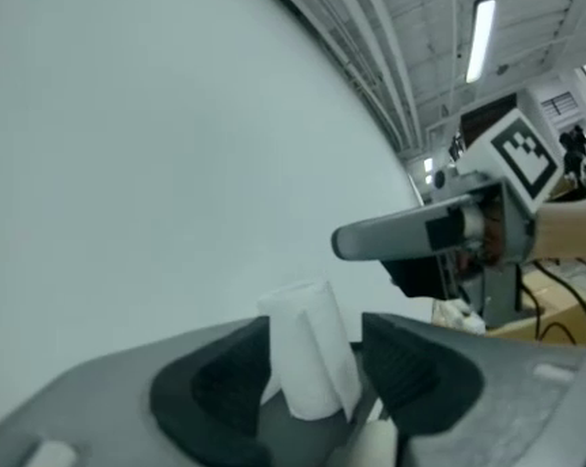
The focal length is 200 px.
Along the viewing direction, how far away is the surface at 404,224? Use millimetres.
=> 117 mm.
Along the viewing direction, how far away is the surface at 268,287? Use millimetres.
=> 198 mm.
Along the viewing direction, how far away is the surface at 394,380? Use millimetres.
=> 83 mm.
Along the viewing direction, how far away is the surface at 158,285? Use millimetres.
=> 123 mm.
